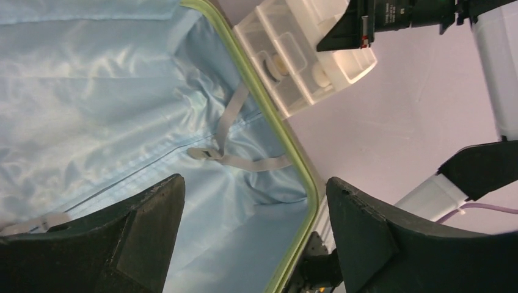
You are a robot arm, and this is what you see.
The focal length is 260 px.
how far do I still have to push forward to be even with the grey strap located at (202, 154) 0.20 metres
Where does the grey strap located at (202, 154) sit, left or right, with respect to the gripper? Left
